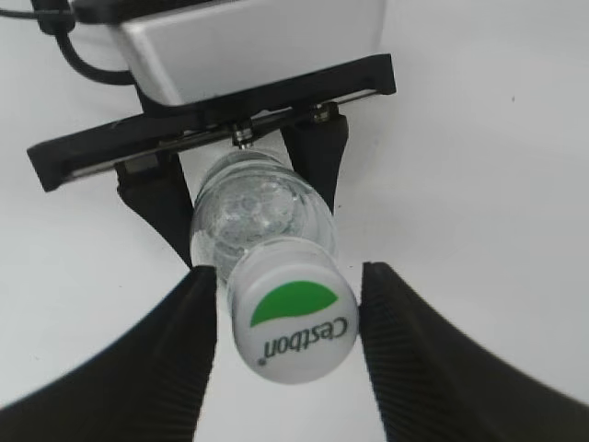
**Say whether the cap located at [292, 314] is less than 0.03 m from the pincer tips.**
Yes

